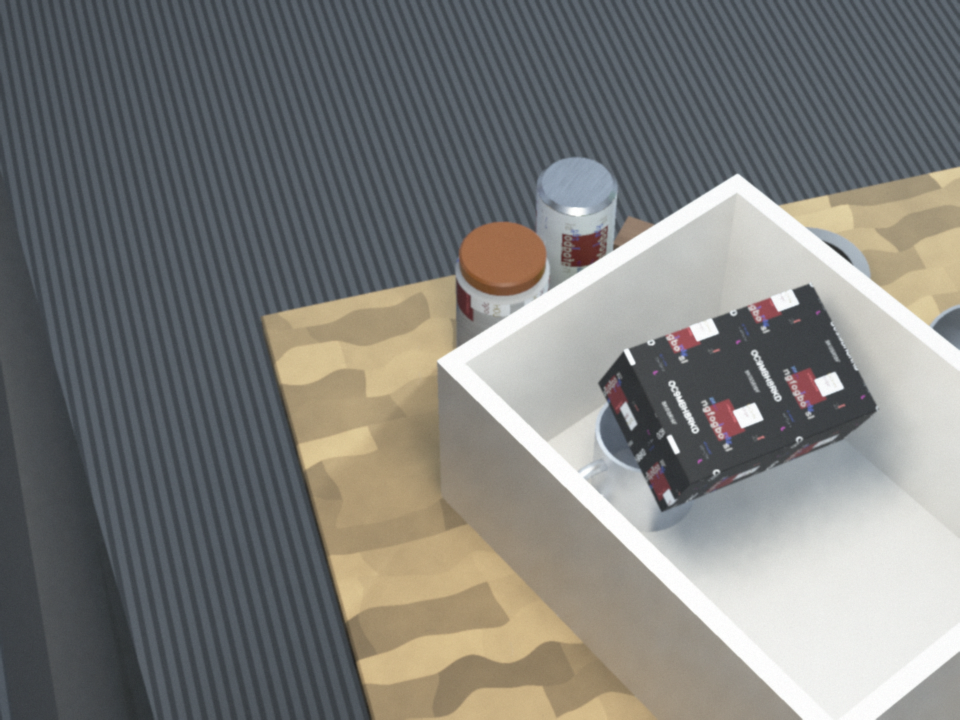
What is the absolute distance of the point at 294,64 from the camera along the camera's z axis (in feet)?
9.333

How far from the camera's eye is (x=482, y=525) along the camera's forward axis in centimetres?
146.5

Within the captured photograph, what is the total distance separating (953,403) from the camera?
1392mm

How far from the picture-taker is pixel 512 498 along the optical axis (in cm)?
138.9

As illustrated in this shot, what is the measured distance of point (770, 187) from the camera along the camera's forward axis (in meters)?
2.681

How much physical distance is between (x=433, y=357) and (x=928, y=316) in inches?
16.70

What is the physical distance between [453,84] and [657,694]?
1605mm

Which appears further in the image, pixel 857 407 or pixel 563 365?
pixel 563 365

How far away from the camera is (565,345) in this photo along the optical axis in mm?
1453

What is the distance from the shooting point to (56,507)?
1204 mm

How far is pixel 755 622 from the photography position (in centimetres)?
142.8

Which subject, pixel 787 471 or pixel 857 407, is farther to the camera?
pixel 787 471

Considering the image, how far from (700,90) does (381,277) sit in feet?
1.931

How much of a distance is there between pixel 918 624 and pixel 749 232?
0.328 m

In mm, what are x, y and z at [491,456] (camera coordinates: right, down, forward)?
(8, 70, 1381)

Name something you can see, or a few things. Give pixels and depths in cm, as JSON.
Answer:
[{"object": "box", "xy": [736, 395], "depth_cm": 134.8}]

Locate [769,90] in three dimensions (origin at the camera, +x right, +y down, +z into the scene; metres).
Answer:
(0.428, -0.398, 2.807)

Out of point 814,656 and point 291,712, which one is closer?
point 814,656
